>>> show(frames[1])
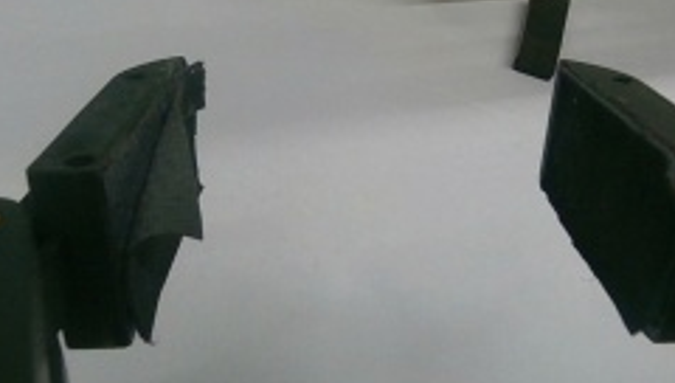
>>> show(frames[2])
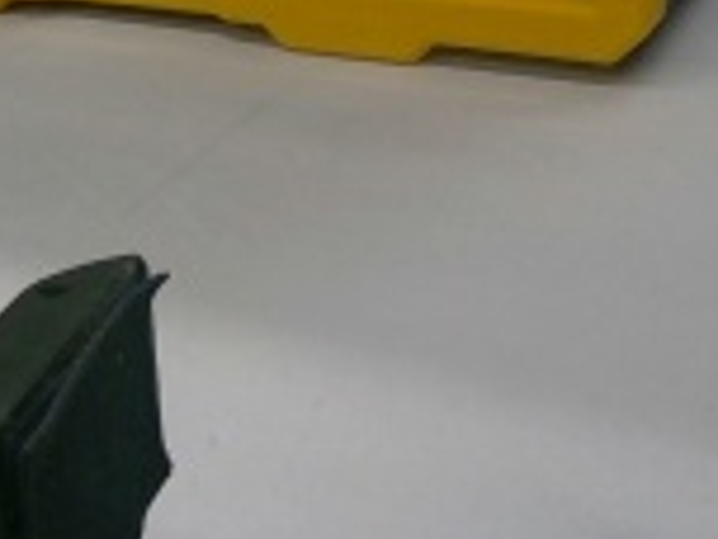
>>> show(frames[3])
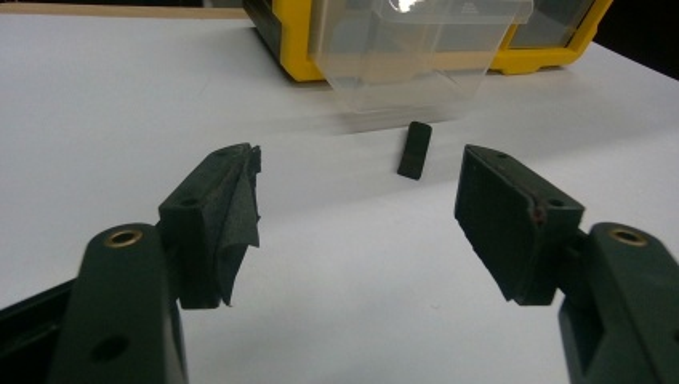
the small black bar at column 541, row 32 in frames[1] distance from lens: 9.8 inches
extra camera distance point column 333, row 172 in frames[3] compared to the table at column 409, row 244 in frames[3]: 1.4 inches
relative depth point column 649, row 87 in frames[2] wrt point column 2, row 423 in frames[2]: 9.1 inches
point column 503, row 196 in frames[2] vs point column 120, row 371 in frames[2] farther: Point column 503, row 196 in frames[2]
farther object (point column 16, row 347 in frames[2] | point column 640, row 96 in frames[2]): Point column 640, row 96 in frames[2]
